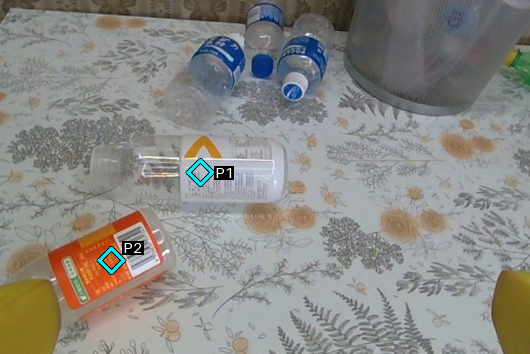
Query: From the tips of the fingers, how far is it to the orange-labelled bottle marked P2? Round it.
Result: 27 cm
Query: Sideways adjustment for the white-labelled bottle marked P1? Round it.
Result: left: 6 cm
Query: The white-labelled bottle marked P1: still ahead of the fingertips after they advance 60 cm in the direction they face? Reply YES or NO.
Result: NO
